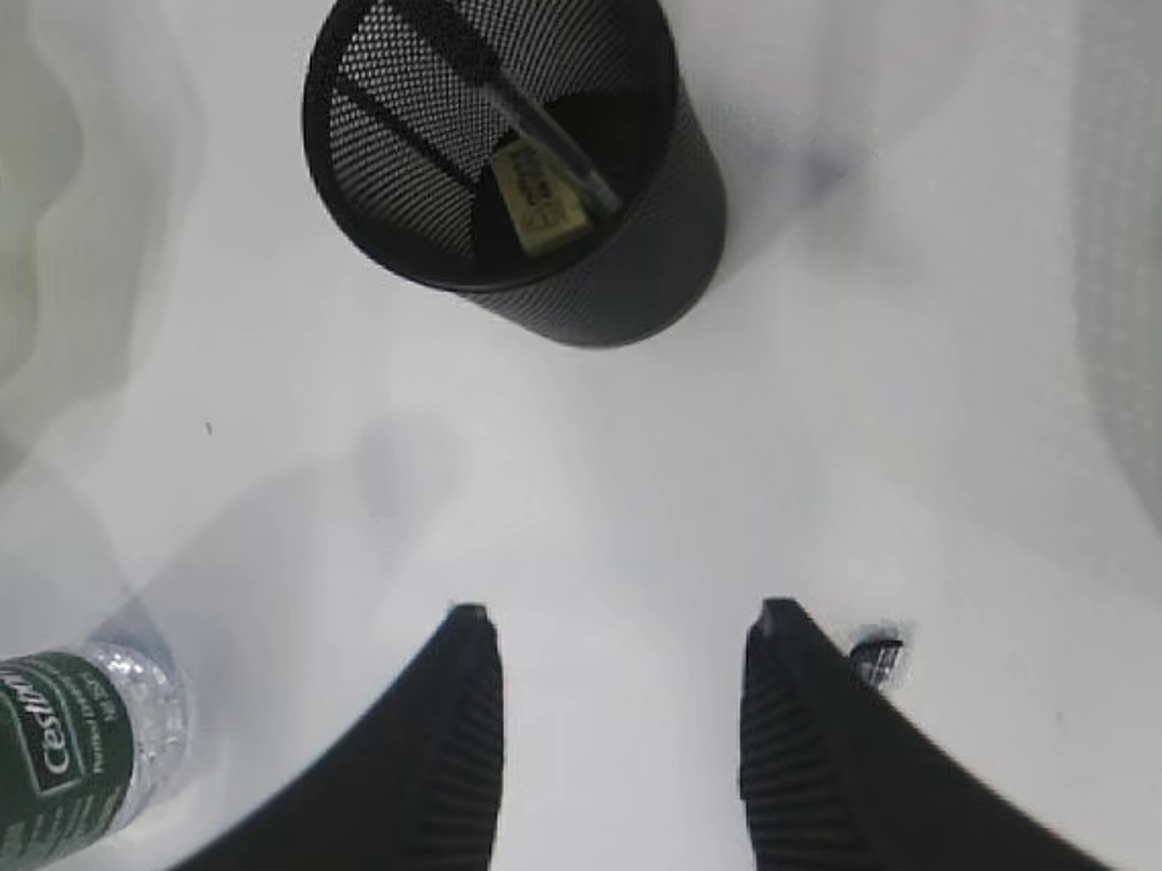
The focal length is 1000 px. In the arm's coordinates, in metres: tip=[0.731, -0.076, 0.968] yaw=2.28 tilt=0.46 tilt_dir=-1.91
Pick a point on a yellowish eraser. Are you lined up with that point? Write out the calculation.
Yellowish eraser: at (539, 196)
Spot straight below the gripper: (745, 487)
Error right in the image ≈ -0.062 m
Error up in the image ≈ 0.086 m
Image right, in the arm's axes = (cos(yaw), sin(yaw)) = (cos(2.28), sin(2.28)) = (-0.651, 0.759)
Image up, in the arm's axes = (-sin(yaw), cos(yaw)) = (-0.759, -0.651)
Move = error right × image right + error up × image up = -0.062 × (-0.651, 0.759) + 0.086 × (-0.759, -0.651) = (-0.025, -0.103) m
Goal = tip + move = (0.731, -0.076) + (-0.025, -0.103) = (0.706, -0.179) m
Distance to move = √((-0.025)² + (-0.103)²) = 0.106 m
Lined up (within 0.02 m)? 0.106 ≥ 0.02, so no
